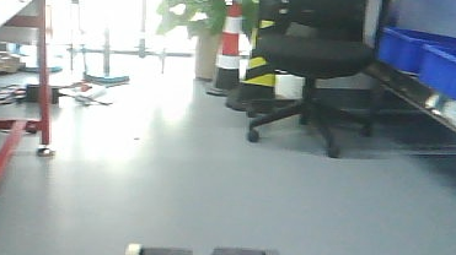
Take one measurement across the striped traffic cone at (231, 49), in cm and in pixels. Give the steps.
Physical span ≈ 48.3 cm
Edges: (220, 95), (241, 12)
Apparent span = sqrt((241 - 220)^2 + (95 - 12)^2) = 86 px
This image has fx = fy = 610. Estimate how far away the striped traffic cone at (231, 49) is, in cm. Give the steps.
Distance from the camera = focal length * physical span / apparent span = 610 * 48.3 / 86 = 342.6 cm
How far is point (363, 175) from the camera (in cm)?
249.2
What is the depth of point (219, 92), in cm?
352.2
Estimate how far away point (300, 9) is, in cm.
295.9
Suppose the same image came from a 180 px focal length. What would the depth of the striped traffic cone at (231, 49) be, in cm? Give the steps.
Distance from the camera = focal length * physical span / apparent span = 180 * 48.3 / 86 = 101.1 cm
